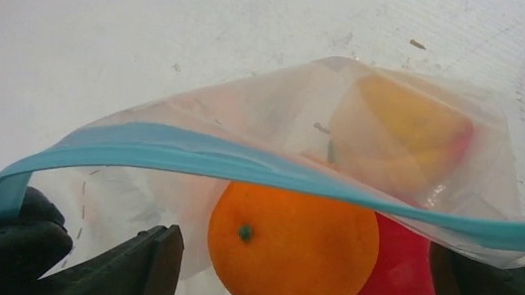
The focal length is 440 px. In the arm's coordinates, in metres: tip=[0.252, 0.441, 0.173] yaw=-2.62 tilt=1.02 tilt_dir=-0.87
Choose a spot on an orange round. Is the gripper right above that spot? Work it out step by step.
Orange round: pixel (290, 239)
Spot straight below the gripper: (317, 236)
Gap right in the image ≈ -0.010 m
Gap up in the image ≈ -0.001 m
Image right, in the arm's axes = (cos(yaw), sin(yaw)) = (cos(-2.62), sin(-2.62)) = (-0.867, -0.498)
Image up, in the arm's axes = (-sin(yaw), cos(yaw)) = (0.498, -0.867)
Move = gap right × image right + gap up × image up = -0.010 × (-0.867, -0.498) + (-0.001) × (0.498, -0.867) = (0.008, 0.006) m
Goal = tip + move = (0.252, 0.441) + (0.008, 0.006) = (0.260, 0.447) m
Length of the move = √(0.008² + 0.006²) = 0.010 m
Lined up (within 0.02 m)? 0.010 < 0.02, so yes
